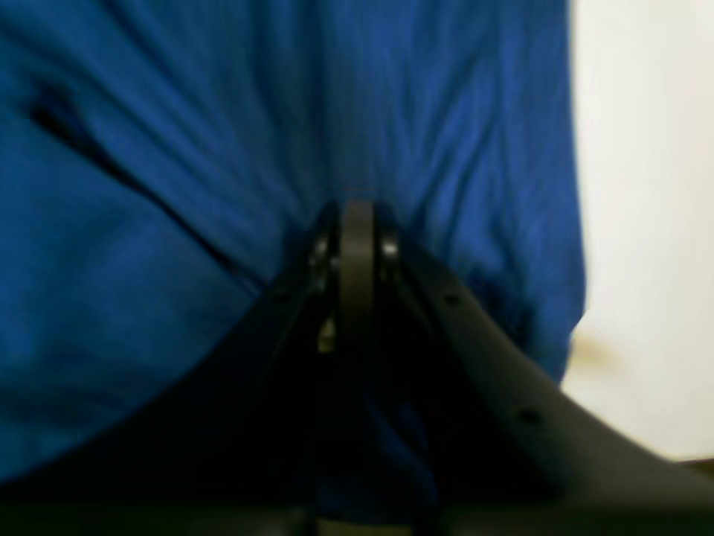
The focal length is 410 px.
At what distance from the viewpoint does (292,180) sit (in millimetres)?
118

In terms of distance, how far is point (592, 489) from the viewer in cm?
4.6

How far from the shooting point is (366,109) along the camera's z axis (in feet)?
0.36

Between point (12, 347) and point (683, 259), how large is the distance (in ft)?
0.67

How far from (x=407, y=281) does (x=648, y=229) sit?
0.08 m

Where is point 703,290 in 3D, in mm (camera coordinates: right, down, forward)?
(112, 7, 128)

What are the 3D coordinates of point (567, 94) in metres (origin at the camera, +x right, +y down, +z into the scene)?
(0.057, -0.047, 0.109)

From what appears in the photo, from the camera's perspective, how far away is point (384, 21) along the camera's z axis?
0.10 metres

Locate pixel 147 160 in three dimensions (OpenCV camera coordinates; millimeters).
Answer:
(-57, -29, 112)

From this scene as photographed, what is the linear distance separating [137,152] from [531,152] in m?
0.11

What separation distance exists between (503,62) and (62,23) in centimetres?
10.9

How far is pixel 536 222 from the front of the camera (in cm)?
11.8

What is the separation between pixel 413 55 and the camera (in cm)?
10.8

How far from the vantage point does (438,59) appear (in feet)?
0.36

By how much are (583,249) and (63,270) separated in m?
0.15

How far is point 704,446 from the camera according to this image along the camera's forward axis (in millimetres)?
150

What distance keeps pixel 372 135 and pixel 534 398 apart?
8.1cm

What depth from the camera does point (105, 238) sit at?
4.58 inches
